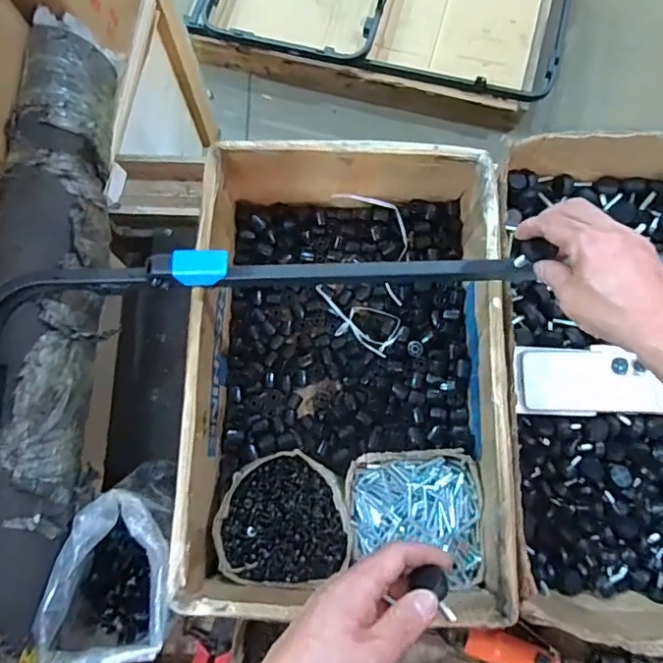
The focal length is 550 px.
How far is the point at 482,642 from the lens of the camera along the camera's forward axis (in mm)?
717

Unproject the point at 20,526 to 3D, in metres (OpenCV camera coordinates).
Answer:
(-0.318, 0.199, 0.563)

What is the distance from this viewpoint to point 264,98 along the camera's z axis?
5.476ft

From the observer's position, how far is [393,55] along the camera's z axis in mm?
1548

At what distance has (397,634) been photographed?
408 mm

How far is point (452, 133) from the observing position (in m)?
1.636

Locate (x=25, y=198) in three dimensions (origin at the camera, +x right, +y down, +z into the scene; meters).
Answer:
(-0.359, -0.156, 0.634)

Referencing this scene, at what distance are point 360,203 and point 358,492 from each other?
395 millimetres

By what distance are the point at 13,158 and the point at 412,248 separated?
20.59 inches

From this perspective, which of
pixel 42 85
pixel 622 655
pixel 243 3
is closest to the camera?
pixel 42 85

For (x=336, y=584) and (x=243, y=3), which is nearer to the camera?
(x=336, y=584)

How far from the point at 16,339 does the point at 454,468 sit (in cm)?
52.2

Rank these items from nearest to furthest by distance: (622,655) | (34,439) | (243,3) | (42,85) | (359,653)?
(359,653)
(34,439)
(42,85)
(622,655)
(243,3)

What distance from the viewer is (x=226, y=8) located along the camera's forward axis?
1577 mm

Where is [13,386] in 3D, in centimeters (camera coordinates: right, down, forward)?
(-33.9, 5.8, 58.3)

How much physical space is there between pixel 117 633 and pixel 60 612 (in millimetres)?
109

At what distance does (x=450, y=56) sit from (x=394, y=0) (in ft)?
0.780

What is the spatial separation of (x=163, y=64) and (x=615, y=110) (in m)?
1.267

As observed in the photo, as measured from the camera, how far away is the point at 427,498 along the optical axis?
26.66 inches

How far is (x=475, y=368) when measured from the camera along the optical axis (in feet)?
2.363

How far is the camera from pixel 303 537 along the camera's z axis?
66.5 cm

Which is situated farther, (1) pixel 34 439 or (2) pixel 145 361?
(2) pixel 145 361

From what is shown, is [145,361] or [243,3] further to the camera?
[243,3]
